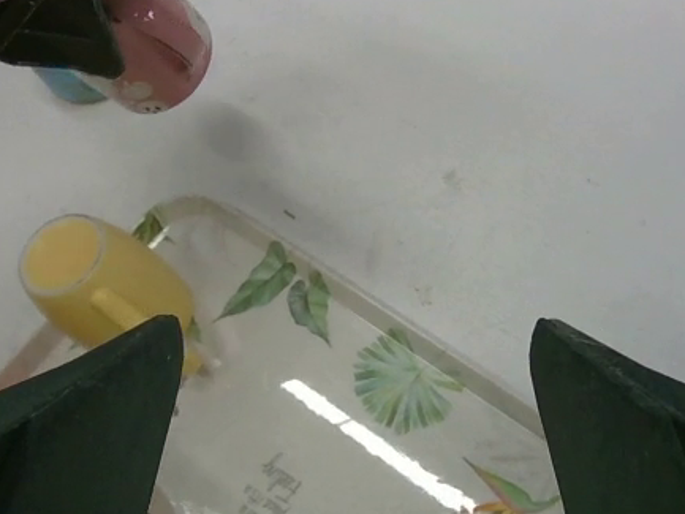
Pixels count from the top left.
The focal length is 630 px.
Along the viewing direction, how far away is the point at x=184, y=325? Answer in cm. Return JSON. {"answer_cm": 44.9}
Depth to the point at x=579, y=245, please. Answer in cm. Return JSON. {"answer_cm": 43.6}
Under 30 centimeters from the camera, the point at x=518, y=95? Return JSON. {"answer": false}
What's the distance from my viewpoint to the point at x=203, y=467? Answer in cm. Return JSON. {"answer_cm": 41.0}
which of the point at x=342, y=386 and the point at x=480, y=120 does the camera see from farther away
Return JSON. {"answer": "point at x=480, y=120"}
